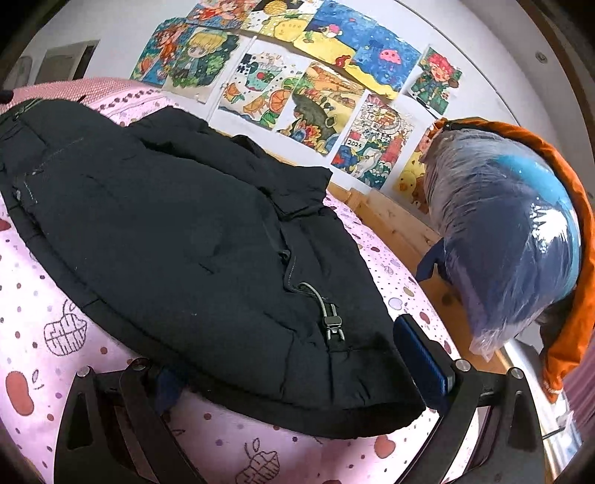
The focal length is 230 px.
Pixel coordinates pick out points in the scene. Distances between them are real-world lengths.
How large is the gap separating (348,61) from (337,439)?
109.4 cm

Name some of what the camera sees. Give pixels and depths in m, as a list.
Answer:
- wooden headboard ledge (394, 220): 0.681 m

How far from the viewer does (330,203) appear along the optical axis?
53.7 cm

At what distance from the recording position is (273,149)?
0.881m

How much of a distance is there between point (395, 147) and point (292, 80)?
20.94 inches

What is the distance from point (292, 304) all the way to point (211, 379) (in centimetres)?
7.2

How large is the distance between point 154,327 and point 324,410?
0.085 metres

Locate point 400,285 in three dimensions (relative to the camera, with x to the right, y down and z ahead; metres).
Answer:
(0.138, 0.045, 0.289)

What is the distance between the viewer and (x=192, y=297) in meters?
0.103

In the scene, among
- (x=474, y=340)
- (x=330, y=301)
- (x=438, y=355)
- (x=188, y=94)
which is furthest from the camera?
(x=188, y=94)

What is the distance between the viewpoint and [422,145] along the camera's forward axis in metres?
0.871

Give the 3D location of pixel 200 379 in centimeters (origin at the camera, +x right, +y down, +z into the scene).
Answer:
(-4.3, 5.5, 8.2)

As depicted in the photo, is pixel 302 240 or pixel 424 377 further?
pixel 302 240

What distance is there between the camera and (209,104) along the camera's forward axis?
76.8cm

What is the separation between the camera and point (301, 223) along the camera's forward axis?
30.9 centimetres

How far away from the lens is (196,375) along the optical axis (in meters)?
0.082

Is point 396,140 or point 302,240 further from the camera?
point 396,140

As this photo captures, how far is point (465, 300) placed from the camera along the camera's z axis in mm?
269
